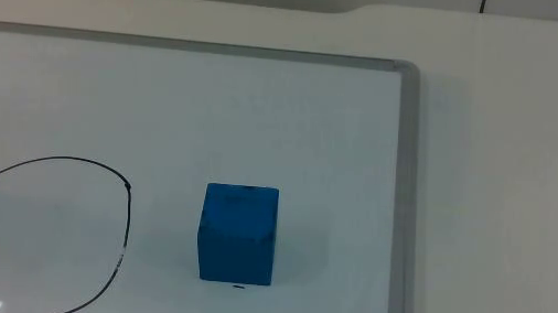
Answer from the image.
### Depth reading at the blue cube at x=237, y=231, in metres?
0.431 m, roughly.

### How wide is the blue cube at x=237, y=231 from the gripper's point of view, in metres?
roughly 0.050 m

